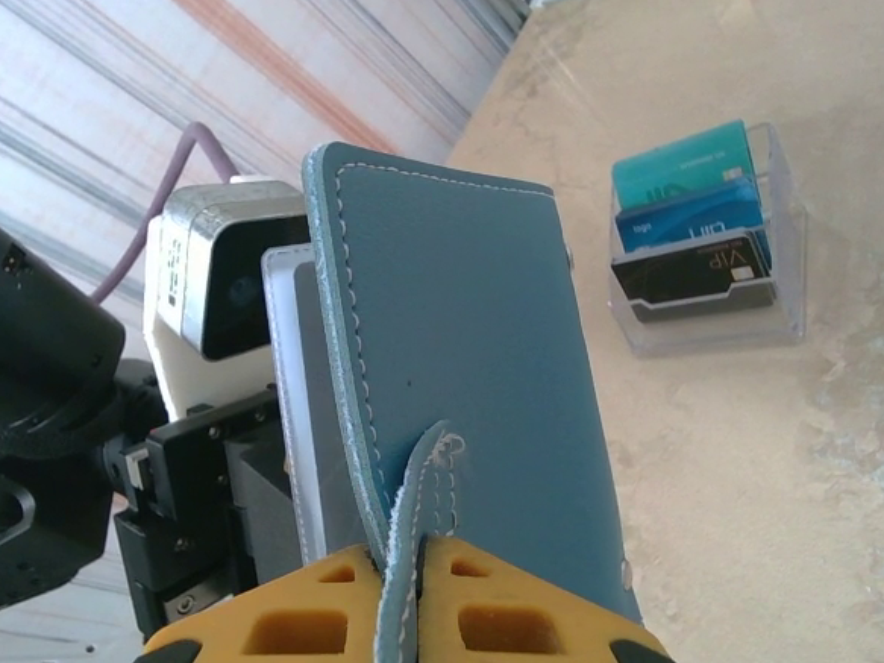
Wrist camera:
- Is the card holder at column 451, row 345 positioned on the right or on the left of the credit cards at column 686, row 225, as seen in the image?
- left
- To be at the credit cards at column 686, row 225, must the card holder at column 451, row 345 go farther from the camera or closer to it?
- farther
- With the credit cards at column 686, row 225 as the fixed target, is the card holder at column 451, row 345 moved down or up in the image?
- up
